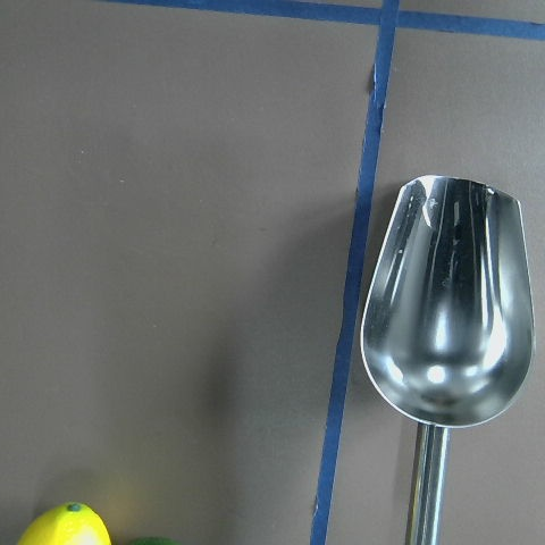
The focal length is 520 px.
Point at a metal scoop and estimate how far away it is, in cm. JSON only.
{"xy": [447, 334], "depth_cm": 31.3}
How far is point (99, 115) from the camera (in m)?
0.341
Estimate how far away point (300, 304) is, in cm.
34.4
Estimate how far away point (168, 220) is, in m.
0.345
